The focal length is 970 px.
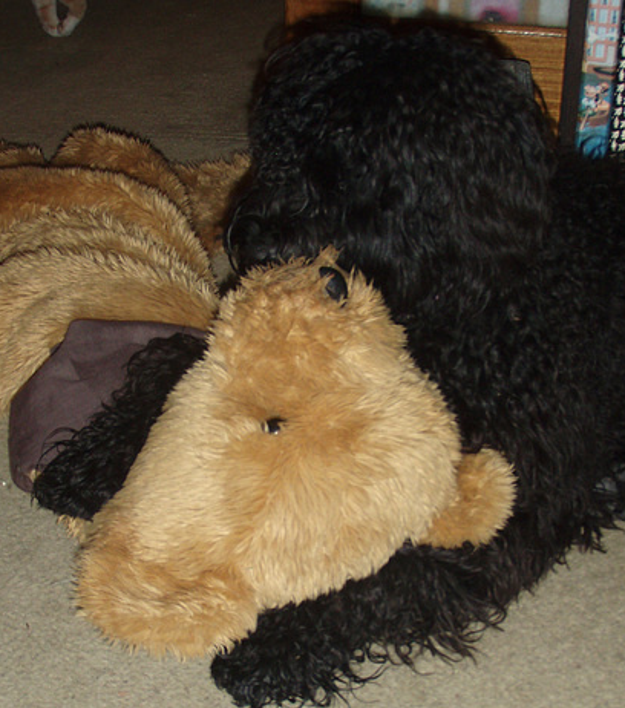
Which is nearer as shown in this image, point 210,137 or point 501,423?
point 501,423

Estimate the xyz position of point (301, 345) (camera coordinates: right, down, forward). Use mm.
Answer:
(-13, -10, 1101)

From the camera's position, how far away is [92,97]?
2.96 m

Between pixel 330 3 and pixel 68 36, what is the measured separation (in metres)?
1.61

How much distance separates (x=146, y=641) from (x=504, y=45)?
1.67 m

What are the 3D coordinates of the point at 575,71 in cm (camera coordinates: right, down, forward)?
(62, -66, 223)

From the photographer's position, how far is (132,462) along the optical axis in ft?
4.59

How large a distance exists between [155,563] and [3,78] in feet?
7.91

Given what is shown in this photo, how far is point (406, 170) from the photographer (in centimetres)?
123

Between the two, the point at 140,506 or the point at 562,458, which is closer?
the point at 140,506

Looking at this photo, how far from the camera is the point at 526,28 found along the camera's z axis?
88.9 inches

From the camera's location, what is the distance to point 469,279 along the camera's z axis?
1.28 metres

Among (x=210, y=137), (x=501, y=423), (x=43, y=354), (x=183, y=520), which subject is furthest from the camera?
(x=210, y=137)

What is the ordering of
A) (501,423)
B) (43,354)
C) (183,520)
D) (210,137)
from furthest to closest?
(210,137) > (43,354) > (501,423) > (183,520)

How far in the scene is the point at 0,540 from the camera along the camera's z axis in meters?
1.52

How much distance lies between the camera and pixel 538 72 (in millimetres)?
2270

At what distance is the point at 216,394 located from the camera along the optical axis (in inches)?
44.8

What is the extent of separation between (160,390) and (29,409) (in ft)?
0.74

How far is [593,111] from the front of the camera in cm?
230

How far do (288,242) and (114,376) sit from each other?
413 millimetres

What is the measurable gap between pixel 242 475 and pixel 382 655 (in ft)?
1.33

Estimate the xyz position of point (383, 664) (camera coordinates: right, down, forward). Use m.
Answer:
(0.10, 0.42, 1.33)

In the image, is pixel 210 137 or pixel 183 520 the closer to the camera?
pixel 183 520
